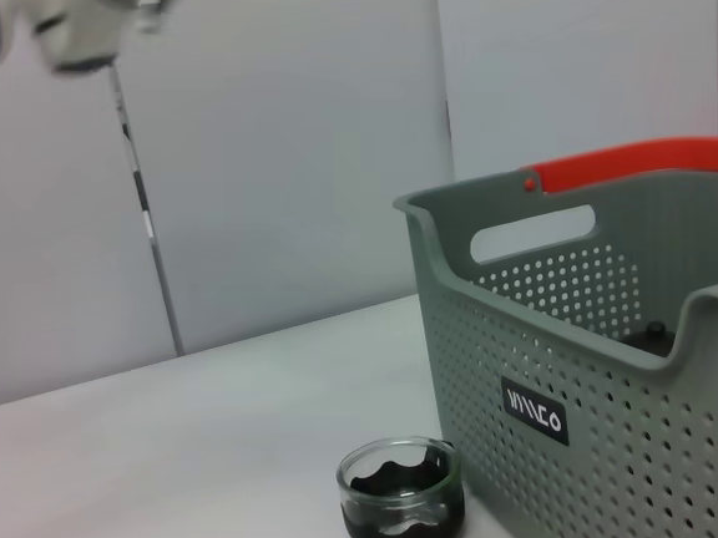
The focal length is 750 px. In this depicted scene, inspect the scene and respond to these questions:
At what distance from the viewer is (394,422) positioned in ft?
2.08

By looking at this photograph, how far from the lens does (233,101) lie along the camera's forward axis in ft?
2.76

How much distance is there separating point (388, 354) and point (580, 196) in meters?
0.28

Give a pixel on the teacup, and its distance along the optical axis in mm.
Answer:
(402, 500), 438 mm

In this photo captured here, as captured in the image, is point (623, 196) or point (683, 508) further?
point (623, 196)

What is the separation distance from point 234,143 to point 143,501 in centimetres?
42.0

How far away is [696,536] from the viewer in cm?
30.3

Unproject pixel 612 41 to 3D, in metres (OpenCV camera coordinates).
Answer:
(0.221, -0.198, 0.662)

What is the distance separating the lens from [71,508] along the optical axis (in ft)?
1.92

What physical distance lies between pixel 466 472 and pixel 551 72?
420 mm

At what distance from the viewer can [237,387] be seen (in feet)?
2.49

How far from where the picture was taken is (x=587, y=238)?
58.9cm

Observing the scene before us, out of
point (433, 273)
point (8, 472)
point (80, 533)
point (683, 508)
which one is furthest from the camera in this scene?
point (8, 472)

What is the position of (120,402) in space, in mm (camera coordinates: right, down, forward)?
(-241, 135, 768)

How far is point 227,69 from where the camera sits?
2.726ft

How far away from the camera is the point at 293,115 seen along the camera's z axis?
34.12 inches

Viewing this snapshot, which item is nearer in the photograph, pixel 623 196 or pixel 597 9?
pixel 623 196

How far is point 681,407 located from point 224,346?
657mm
